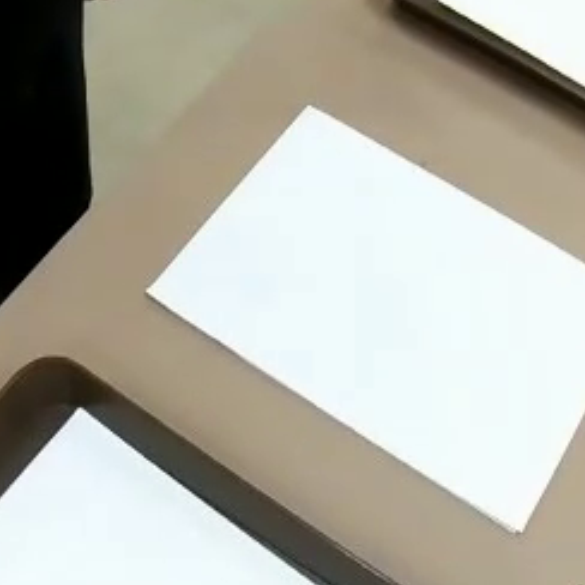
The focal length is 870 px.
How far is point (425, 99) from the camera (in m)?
0.678
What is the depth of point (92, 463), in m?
0.537
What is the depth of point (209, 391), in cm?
56.5
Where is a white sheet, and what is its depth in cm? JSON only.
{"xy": [447, 332], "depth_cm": 59.5}
